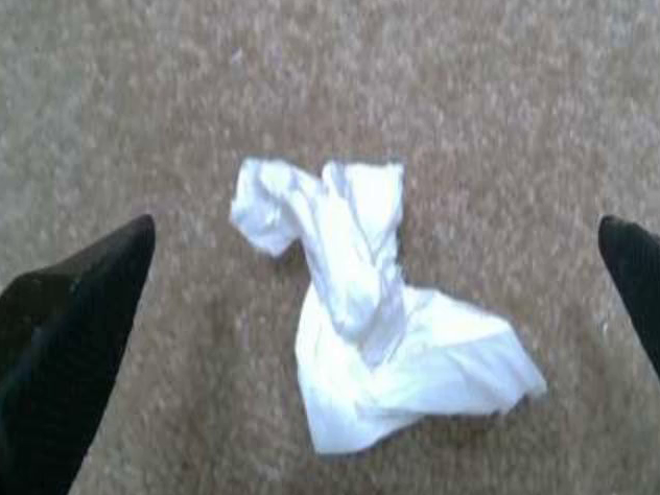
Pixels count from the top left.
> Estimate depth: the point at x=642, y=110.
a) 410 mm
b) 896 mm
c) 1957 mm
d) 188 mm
d
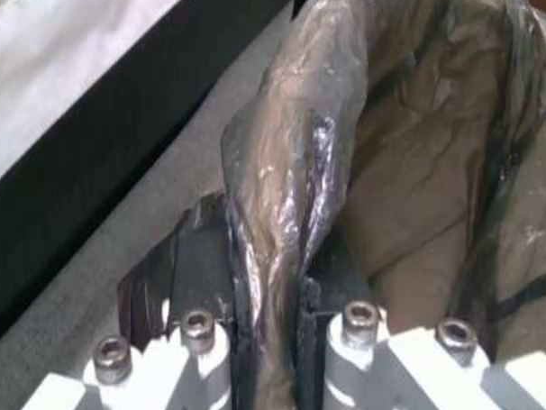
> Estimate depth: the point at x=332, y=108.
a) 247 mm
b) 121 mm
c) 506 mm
b
